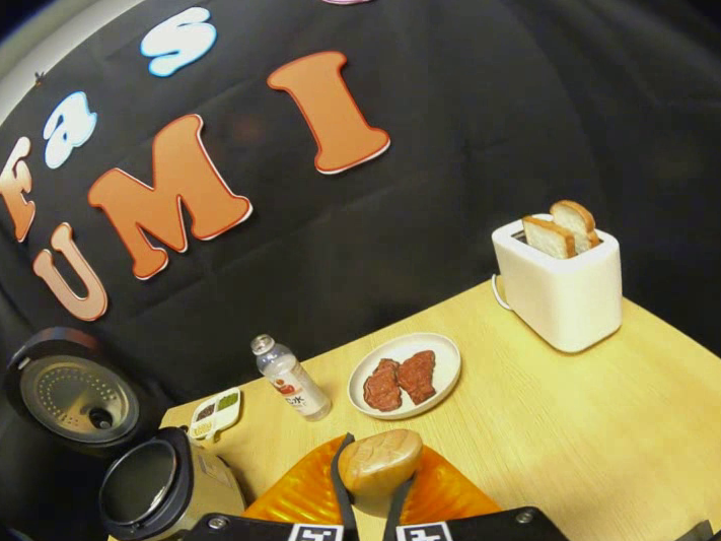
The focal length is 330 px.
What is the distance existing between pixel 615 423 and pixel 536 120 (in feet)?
2.257

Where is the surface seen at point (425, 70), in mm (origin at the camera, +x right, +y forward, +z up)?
(132, 552, 479)

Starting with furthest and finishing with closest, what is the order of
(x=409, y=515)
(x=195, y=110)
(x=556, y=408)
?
1. (x=195, y=110)
2. (x=556, y=408)
3. (x=409, y=515)

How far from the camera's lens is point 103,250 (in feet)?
2.135

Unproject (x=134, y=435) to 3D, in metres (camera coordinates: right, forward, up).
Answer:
(-0.365, 0.358, -0.289)

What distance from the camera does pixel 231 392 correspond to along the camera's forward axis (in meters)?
0.727

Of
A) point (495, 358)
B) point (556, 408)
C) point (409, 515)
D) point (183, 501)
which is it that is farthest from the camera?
point (495, 358)

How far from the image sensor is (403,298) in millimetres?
744

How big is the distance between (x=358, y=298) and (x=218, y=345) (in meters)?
0.397

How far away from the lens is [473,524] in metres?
0.057

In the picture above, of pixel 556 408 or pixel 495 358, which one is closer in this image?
pixel 556 408

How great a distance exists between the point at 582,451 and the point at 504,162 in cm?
63.1

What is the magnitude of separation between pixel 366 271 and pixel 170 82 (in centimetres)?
68.8

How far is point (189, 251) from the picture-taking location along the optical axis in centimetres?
67.3

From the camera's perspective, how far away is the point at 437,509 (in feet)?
0.244

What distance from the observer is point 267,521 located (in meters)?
0.061

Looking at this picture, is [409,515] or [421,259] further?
[421,259]

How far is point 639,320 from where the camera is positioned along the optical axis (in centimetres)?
34.6

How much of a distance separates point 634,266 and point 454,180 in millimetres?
533

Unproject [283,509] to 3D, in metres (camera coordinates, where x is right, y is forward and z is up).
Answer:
(-0.025, 0.074, -0.085)

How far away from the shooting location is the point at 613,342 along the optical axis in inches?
13.64

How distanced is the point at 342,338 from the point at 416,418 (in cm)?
38.3

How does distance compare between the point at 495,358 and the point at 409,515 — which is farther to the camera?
the point at 495,358
